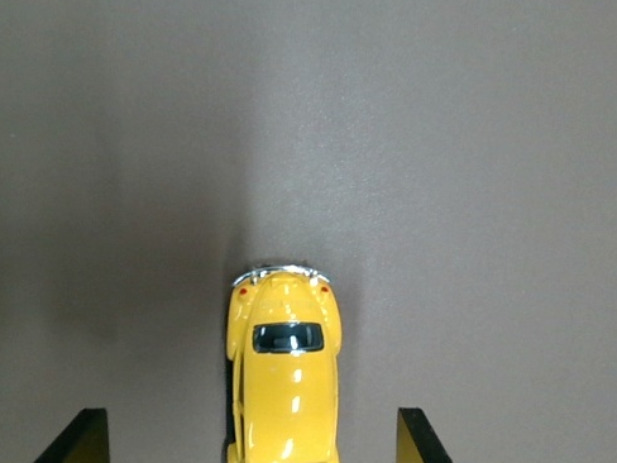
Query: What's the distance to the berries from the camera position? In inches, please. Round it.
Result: not in view
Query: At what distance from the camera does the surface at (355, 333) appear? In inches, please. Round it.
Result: 8
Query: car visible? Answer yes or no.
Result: yes
